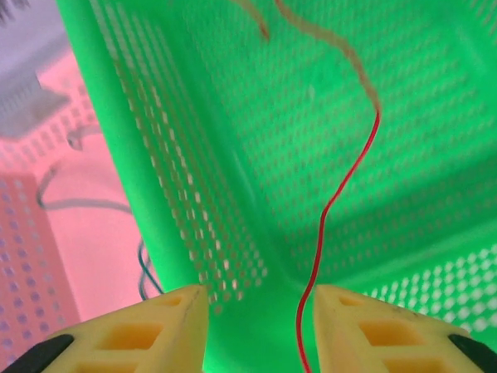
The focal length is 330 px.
**Question:** How far am I from the green basket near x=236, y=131, measured at the fingertips in mm?
**Answer:** 199mm

